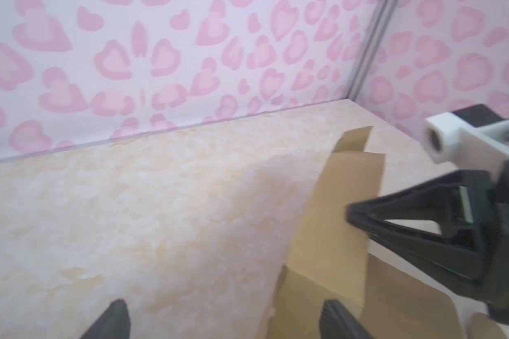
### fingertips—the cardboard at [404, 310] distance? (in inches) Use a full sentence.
The cardboard at [404, 310] is located 13.2 in from the end effector's fingertips.

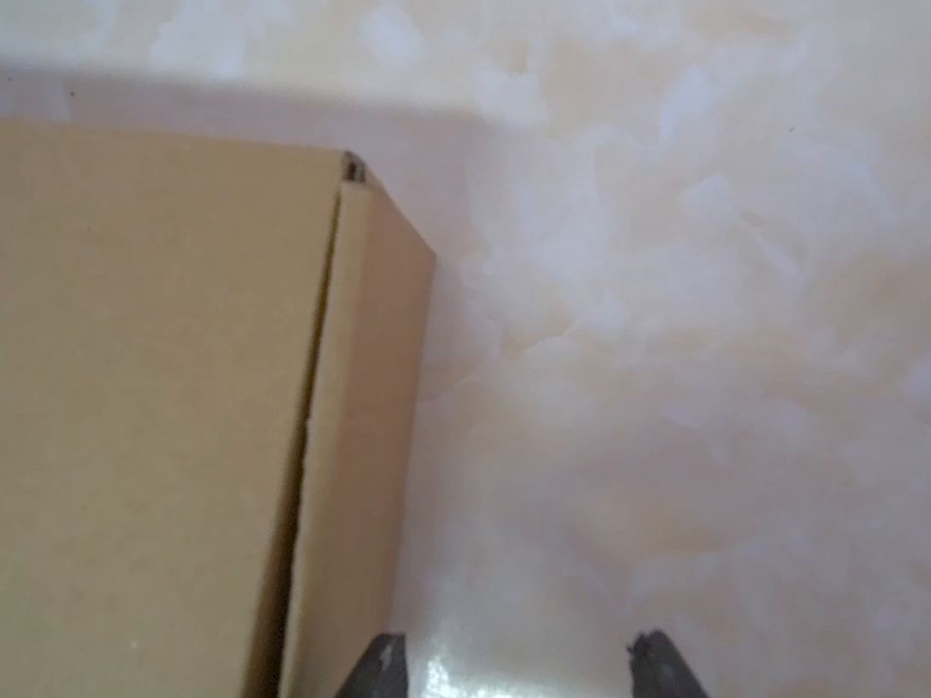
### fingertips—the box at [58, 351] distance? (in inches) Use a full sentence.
The box at [58, 351] is located 3.5 in from the end effector's fingertips.

